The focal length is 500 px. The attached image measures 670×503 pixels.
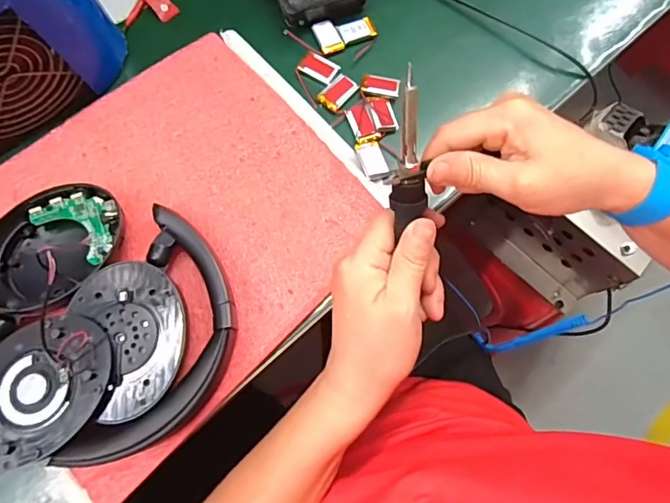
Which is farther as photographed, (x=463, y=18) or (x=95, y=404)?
(x=463, y=18)

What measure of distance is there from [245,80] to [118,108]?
0.320ft

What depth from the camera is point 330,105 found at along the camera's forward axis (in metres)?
0.393

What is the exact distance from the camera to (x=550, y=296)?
0.673 meters

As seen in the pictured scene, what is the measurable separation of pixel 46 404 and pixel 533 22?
1.548 ft

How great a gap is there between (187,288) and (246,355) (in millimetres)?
62

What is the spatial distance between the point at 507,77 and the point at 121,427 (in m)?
0.387

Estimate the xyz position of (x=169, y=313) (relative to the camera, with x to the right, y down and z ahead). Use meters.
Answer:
(-0.101, 0.036, 0.327)

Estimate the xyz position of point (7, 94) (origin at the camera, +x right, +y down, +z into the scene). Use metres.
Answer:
(-0.221, -0.108, 0.343)

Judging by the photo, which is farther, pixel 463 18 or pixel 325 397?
pixel 463 18

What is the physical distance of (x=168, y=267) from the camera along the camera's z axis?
0.349m

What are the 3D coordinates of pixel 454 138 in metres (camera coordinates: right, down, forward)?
(0.071, -0.066, 0.280)

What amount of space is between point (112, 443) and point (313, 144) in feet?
0.753

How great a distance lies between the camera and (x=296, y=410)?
322mm

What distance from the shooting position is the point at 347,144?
38.6 cm

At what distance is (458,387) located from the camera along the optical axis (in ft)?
1.682

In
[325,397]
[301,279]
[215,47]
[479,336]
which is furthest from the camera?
[479,336]

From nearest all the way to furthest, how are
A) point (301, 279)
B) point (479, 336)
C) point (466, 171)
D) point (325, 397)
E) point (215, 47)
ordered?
point (466, 171)
point (325, 397)
point (301, 279)
point (215, 47)
point (479, 336)

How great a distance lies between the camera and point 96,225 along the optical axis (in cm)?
34.6

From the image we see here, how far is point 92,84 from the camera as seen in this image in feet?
1.245

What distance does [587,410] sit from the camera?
39.96 inches

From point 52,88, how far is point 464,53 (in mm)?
329

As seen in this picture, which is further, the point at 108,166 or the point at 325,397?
the point at 108,166
